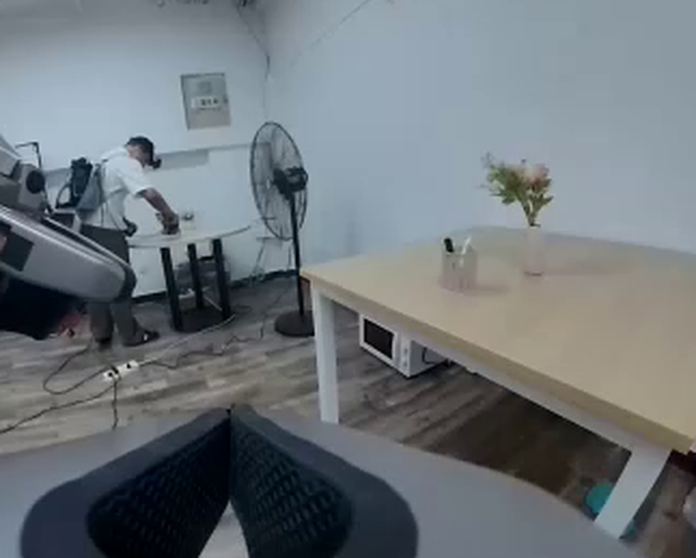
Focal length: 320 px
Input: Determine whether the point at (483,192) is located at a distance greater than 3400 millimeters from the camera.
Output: No
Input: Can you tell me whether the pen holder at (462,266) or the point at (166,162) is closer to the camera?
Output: The pen holder at (462,266)
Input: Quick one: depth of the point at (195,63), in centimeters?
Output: 254 centimeters
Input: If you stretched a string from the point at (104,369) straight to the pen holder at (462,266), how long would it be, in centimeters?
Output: 209 centimeters
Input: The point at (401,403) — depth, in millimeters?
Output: 1568 millimeters
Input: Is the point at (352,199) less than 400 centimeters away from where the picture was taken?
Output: Yes
